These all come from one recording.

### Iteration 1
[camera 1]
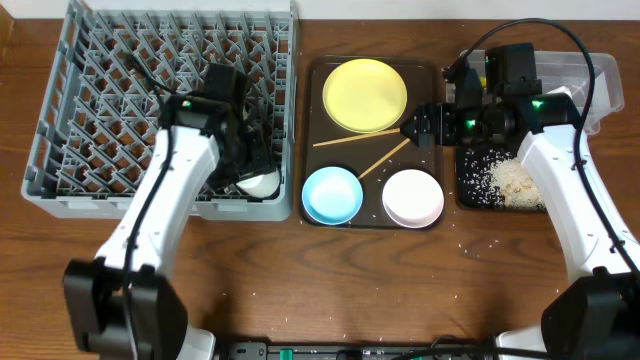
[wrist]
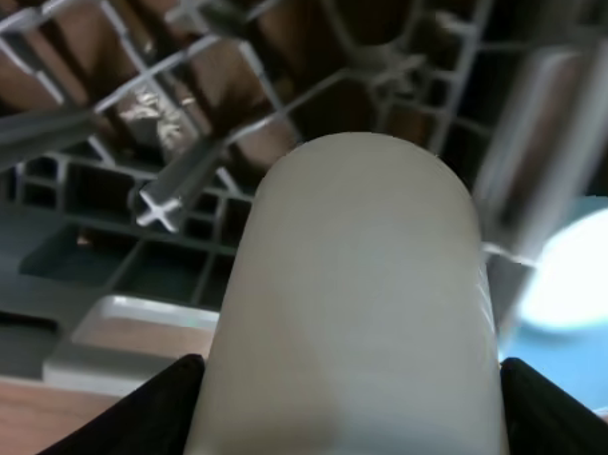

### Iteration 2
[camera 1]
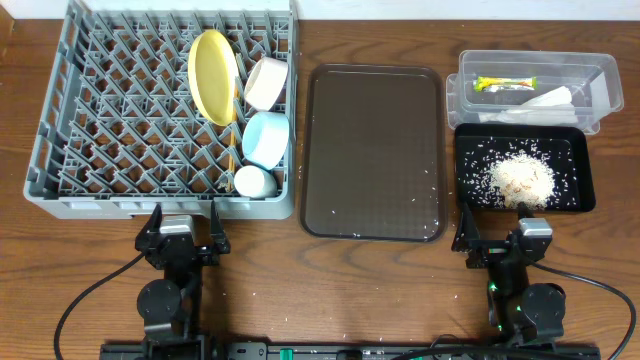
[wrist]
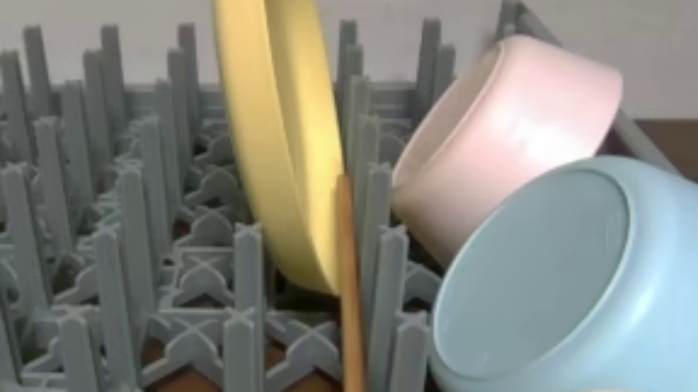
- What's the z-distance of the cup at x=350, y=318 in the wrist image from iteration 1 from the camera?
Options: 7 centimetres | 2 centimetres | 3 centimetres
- 7 centimetres
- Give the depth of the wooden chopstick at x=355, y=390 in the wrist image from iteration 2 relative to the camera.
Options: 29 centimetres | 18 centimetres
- 29 centimetres
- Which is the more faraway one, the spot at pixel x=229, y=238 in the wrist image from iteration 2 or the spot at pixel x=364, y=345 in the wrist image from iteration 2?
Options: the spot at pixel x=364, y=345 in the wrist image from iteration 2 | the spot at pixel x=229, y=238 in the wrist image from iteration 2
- the spot at pixel x=229, y=238 in the wrist image from iteration 2
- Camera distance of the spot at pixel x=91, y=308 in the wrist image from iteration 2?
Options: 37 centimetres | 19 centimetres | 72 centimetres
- 37 centimetres
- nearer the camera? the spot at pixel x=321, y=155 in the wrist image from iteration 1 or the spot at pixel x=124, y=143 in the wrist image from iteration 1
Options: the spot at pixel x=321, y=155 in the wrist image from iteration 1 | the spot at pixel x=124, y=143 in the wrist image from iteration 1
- the spot at pixel x=321, y=155 in the wrist image from iteration 1
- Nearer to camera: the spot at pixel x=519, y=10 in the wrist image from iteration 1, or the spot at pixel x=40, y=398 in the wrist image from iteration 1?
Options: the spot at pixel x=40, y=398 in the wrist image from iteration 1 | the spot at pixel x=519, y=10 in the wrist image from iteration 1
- the spot at pixel x=519, y=10 in the wrist image from iteration 1
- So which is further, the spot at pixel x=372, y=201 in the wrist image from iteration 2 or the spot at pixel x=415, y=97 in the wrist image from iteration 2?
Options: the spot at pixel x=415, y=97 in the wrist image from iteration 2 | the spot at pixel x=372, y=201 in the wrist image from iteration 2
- the spot at pixel x=415, y=97 in the wrist image from iteration 2
